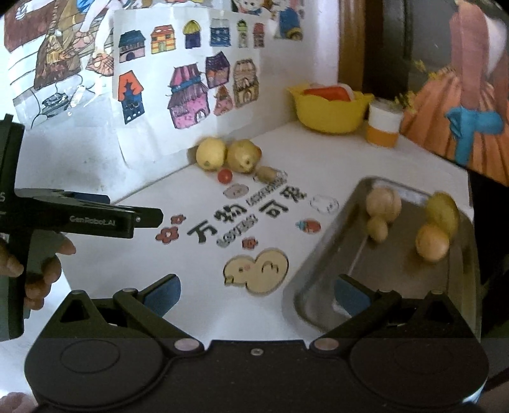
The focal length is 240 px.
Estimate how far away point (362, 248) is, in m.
0.262
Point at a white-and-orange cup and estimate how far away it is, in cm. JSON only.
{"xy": [383, 125], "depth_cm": 44.4}
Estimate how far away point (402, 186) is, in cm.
33.8
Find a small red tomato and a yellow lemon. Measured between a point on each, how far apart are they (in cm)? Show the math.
Small red tomato: pixel (225, 175), depth ≈ 37.1 cm
Yellow lemon: pixel (210, 153), depth ≈ 38.5 cm
Difference across the image ≈ 5.0 cm
Depth difference = 38.5 - 37.1 = 1.4 cm
Straight-line distance = sqrt(difference across the image^2 + depth difference^2) = sqrt(5.0^2 + 1.4^2) = 5.2 cm
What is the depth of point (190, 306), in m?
0.216
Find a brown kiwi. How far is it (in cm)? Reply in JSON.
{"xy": [266, 173], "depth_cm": 36.5}
